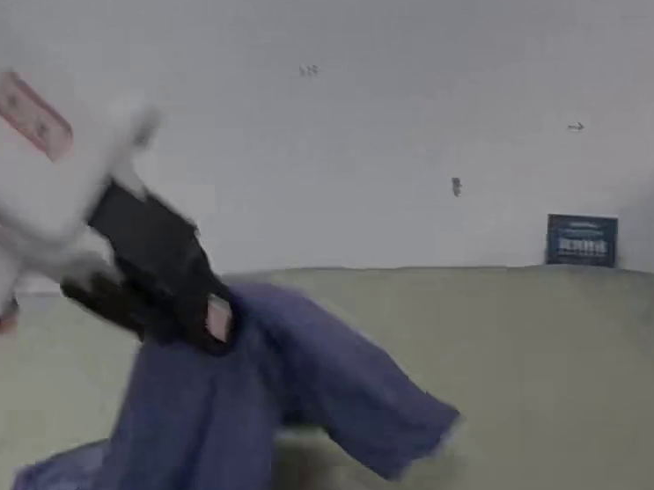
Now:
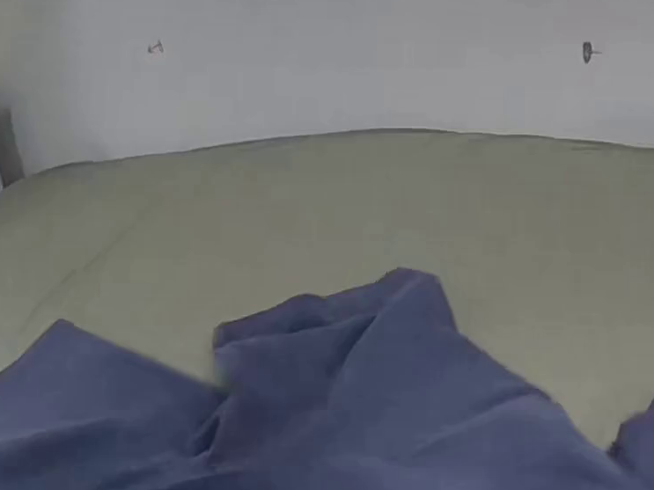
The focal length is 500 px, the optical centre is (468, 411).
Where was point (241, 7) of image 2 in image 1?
[160, 154]
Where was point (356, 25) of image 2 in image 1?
[259, 172]
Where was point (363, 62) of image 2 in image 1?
[266, 206]
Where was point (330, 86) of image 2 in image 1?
[238, 229]
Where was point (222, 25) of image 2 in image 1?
[143, 170]
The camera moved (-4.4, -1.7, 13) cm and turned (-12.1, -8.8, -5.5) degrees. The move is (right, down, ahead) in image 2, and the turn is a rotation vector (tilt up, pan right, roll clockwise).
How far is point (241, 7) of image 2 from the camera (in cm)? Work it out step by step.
In image 1: (160, 154)
Lens distortion: too large to triangulate
Depth by eye ≈ 75.4 cm
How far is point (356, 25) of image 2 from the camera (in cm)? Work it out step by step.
In image 1: (259, 172)
Lens distortion: too large to triangulate
Depth by eye ≈ 78.3 cm
